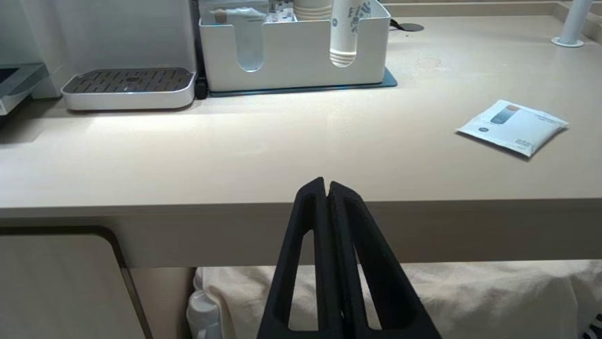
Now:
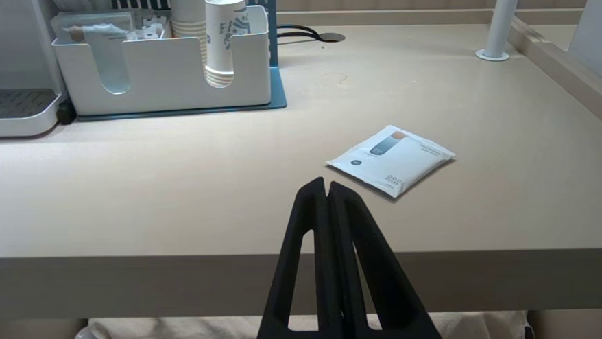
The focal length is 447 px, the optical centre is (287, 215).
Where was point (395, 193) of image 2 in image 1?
[528, 153]
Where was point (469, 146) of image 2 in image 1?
[575, 117]
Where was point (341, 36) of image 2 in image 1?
[420, 26]
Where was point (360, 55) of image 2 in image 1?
[445, 43]
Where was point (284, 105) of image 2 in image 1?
[394, 84]
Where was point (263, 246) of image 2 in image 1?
[428, 194]
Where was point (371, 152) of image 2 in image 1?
[492, 121]
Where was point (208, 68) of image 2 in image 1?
[332, 49]
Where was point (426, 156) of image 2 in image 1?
[545, 124]
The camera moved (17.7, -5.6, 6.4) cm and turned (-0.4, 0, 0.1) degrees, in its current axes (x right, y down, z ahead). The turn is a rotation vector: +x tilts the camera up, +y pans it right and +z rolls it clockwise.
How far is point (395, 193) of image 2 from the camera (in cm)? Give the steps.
In image 1: (528, 153)
Lens distortion: small
With the camera's turn undone = (528, 153) rotated by (0.4, 0, -0.1) degrees = (528, 149)
Parallax in x = 528 - 395 = 133 px
Pixels from centre = 528 - 287 = 241 px
Depth = (focal length * move right - pixels from centre * move ahead) / parallax = (447 * 17.7 - 241 * 6.4) / 133 = (7911.9 - 1542.4) / 133 = 6369.5 / 133 = 47.9 cm
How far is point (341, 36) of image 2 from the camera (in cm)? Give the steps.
In image 1: (420, 26)
Lens distortion: small
With the camera's turn undone = (420, 26) rotated by (0.4, 0, -0.1) degrees = (420, 22)
Parallax in x = 420 - 341 = 79 px
Pixels from centre = 420 - 287 = 133 px
Depth = (focal length * move right - pixels from centre * move ahead) / parallax = (447 * 17.7 - 133 * 6.4) / 79 = (7911.9 - 851.2) / 79 = 7060.7 / 79 = 89.4 cm
